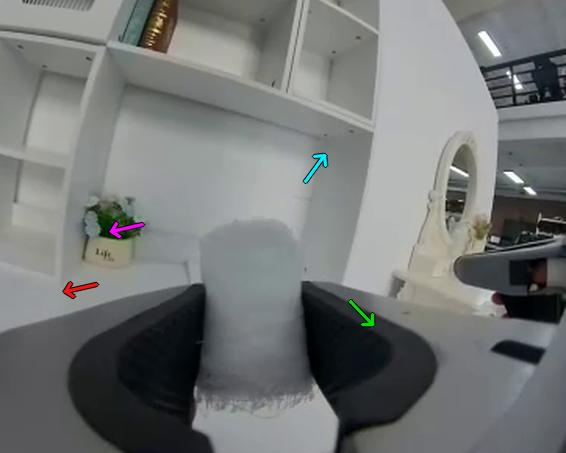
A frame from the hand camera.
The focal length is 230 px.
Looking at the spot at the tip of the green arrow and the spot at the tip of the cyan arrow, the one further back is the spot at the tip of the cyan arrow.
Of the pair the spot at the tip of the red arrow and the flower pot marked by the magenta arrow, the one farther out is the flower pot marked by the magenta arrow.
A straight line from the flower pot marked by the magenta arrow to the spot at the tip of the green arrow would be 61.4 cm long.
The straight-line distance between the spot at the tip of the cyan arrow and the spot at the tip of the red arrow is 82.5 cm.
